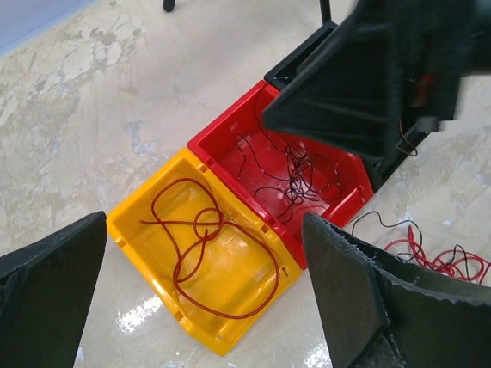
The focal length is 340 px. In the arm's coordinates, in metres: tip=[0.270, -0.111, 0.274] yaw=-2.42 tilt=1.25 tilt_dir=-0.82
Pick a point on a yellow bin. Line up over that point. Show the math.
Yellow bin: pixel (231, 282)
Spot straight below the gripper: (232, 274)
Error right in the picture: about -0.001 m
Error up in the picture: about -0.009 m
Picture right, in the arm's axes = (cos(yaw), sin(yaw)) = (cos(-2.42), sin(-2.42)) = (-0.751, -0.661)
Picture up, in the arm's axes = (-sin(yaw), cos(yaw)) = (0.661, -0.751)
Move = error right * picture right + error up * picture up = -0.001 * (-0.751, -0.661) + (-0.009) * (0.661, -0.751) = (-0.005, 0.007) m
Goal = tip + move = (0.270, -0.111) + (-0.005, 0.007) = (0.265, -0.104) m
Length of the move = sqrt((-0.005)^2 + 0.007^2) = 0.009 m
Lined up before the move (within 0.02 m)? 0.009 < 0.02, so yes
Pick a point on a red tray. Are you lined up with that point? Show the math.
Red tray: pixel (339, 179)
Spot straight below the gripper: (232, 274)
Error right in the picture: about 0.129 m
Error up in the picture: about 0.103 m
Picture right, in the arm's axes = (cos(yaw), sin(yaw)) = (cos(-2.42), sin(-2.42)) = (-0.751, -0.661)
Picture up, in the arm's axes = (-sin(yaw), cos(yaw)) = (0.661, -0.751)
Move = error right * picture right + error up * picture up = 0.129 * (-0.751, -0.661) + 0.103 * (0.661, -0.751) = (-0.029, -0.163) m
Goal = tip + move = (0.270, -0.111) + (-0.029, -0.163) = (0.241, -0.274) m
Length of the move = sqrt((-0.029)^2 + (-0.163)^2) = 0.166 m
Lined up (within 0.02 m)? 0.166 >= 0.02, so no
